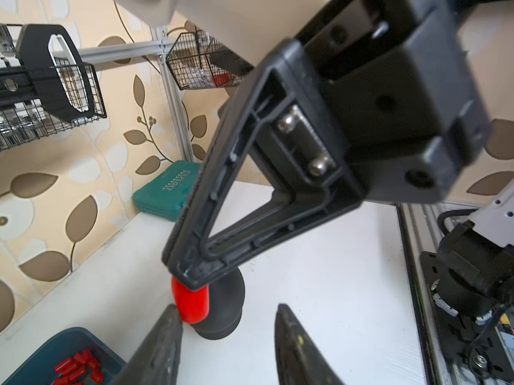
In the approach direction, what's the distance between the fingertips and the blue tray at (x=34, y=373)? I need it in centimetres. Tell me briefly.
Something like 10.9 cm.
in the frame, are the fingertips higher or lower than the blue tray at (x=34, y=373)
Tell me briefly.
The fingertips are higher in the frame.
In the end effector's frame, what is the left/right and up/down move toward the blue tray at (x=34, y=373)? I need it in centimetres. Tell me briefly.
Adjust 28.9 cm to the left and 28.1 cm down.
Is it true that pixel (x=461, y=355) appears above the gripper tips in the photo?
No.
